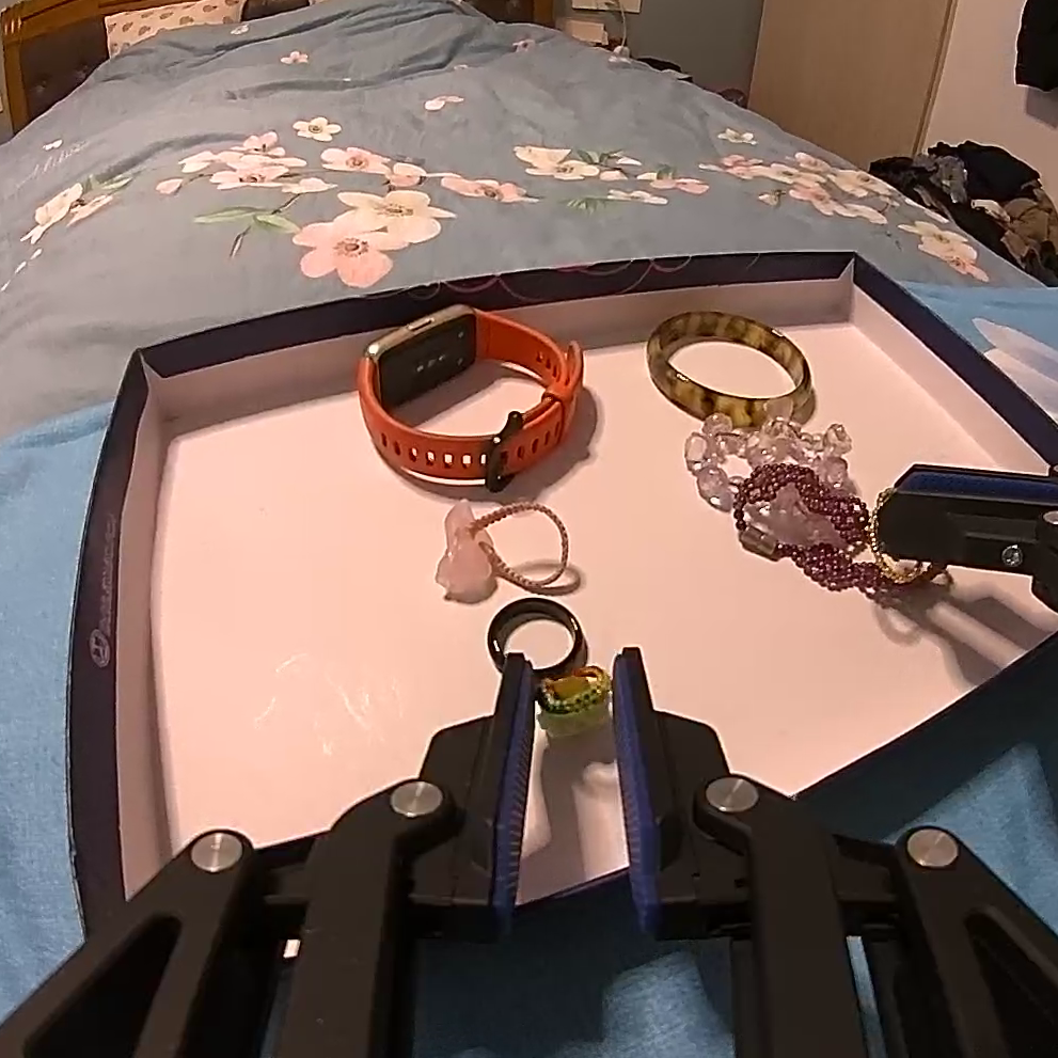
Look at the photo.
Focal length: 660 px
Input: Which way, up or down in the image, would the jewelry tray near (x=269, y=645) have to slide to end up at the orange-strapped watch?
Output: up
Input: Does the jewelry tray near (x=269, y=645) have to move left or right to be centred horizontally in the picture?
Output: right
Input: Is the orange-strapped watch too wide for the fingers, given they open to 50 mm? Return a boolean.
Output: true
